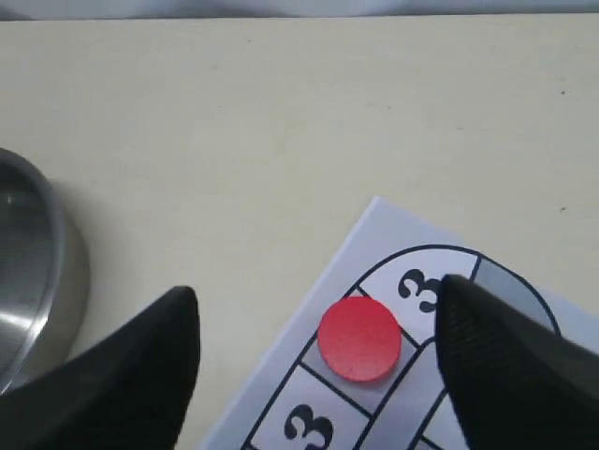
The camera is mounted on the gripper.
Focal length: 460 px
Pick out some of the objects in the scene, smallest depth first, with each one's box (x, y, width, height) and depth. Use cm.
- red round disc: [317, 296, 85, 86]; 18.7 cm
- white paper game board: [201, 199, 398, 251]; 23.3 cm
- metal bowl: [0, 149, 90, 244]; 28.8 cm

